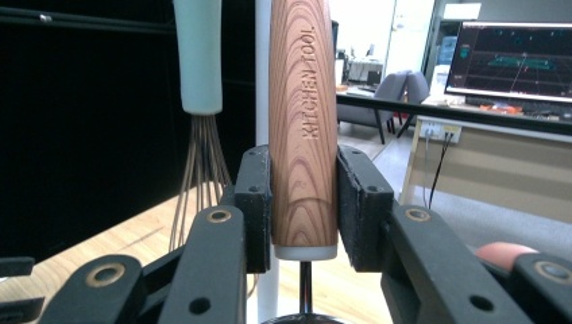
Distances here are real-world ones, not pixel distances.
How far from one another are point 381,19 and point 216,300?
15.977ft

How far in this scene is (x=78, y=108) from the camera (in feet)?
3.426

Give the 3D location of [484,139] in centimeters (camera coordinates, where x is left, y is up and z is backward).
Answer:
(-90.6, 9.9, -131.9)

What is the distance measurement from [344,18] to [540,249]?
156.48 inches

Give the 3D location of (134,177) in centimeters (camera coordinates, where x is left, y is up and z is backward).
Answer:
(67.4, -7.1, -130.6)

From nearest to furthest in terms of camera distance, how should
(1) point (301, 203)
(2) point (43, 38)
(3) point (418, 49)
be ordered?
(1) point (301, 203) → (2) point (43, 38) → (3) point (418, 49)

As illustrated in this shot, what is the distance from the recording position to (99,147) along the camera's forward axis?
1143 millimetres

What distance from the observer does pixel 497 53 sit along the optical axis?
1.427 metres

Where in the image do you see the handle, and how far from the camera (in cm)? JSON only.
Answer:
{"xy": [302, 122], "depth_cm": 9.6}

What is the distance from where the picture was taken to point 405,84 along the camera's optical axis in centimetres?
336.6

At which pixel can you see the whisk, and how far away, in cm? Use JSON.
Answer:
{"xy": [200, 88], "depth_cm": 15.4}

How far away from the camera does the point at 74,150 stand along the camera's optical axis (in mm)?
1074

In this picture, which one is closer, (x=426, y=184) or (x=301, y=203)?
(x=301, y=203)

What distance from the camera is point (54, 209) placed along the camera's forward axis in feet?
3.513

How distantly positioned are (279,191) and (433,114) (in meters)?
1.097

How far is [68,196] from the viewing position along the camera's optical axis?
1.096 m

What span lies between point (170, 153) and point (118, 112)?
1.062ft

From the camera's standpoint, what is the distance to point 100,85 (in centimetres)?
108.1

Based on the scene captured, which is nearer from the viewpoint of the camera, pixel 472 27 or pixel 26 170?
pixel 26 170
